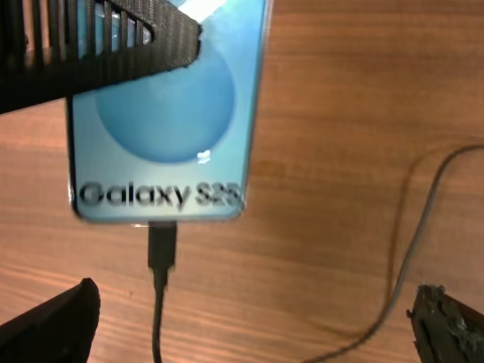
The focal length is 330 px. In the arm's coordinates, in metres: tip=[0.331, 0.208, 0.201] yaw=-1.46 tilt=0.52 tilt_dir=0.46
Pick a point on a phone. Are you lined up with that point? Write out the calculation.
Phone: pixel (161, 126)
Going straight down, the gripper lands at: (300, 231)
Offset right in the picture ≈ -0.042 m
Offset up in the picture ≈ 0.057 m
Picture right, in the arm's axes = (cos(yaw), sin(yaw)) = (cos(-1.46), sin(-1.46)) = (0.111, -0.994)
Picture up, in the arm's axes = (-sin(yaw), cos(yaw)) = (0.994, 0.111)
Move = offset right · picture right + offset up · picture up = -0.042 · (0.111, -0.994) + 0.057 · (0.994, 0.111) = (0.052, 0.048) m
Goal = tip + move = (0.331, 0.208) + (0.052, 0.048) = (0.383, 0.256) m
Length of the move = √(0.052² + 0.048²) = 0.071 m
Lined up (within 0.02 m)? 0.071 ≥ 0.02, so no
